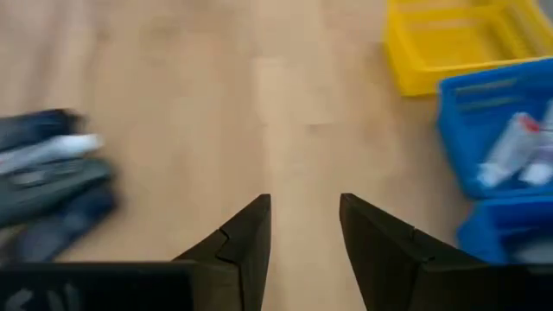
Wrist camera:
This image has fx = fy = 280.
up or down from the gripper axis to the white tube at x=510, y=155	down
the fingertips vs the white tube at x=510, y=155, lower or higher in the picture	lower
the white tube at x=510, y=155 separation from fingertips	25.5cm
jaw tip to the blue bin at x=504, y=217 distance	19.5cm
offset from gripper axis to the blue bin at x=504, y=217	16.2cm to the right, then 6.2cm down
